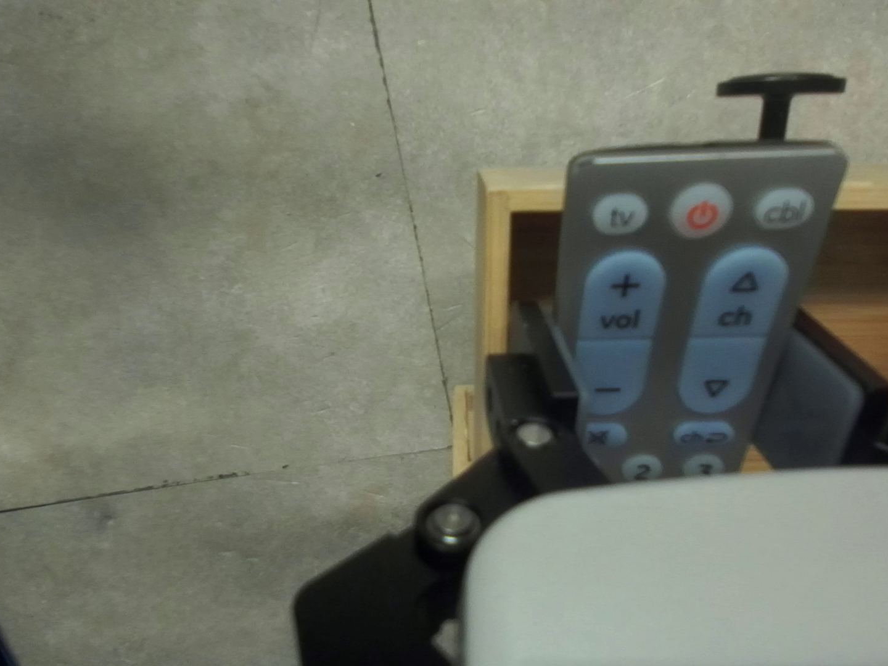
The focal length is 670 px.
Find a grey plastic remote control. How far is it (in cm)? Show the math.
Location: (696, 221)
Opposite edges: (555, 311), (795, 311)
Size in pixels = 795 - 555 = 240 px
Real size: about 4.7 cm
Distance = focal length * real size / size in pixels = 670 * 4.7 / 240 = 13.1 cm
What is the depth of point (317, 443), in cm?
36.2
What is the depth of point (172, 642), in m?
0.424
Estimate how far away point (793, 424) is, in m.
0.138
